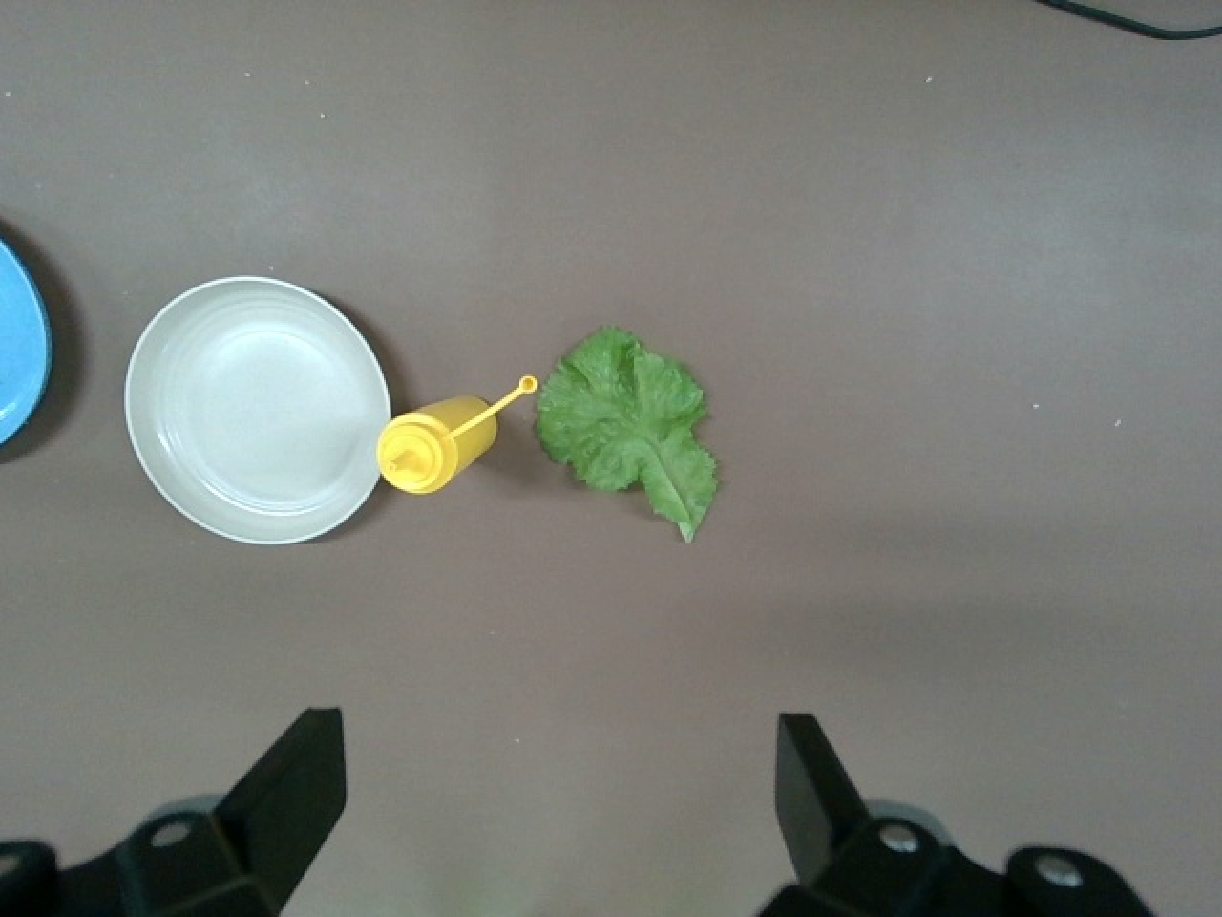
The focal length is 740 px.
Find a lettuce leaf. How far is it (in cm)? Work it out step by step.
Location: (621, 405)
Opposite edges: (551, 376), (715, 469)
Span in pixels = √((715 - 551)² + (469 - 376)²) = 189 px
True span ≈ 14.2 cm
Distance = focal length · true span / span in pixels = 740 · 14.2 / 189 = 55.6 cm
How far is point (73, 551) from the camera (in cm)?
58.7
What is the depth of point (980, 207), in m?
0.53
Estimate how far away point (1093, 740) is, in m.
0.60
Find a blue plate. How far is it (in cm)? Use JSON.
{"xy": [23, 316], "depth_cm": 54.2}
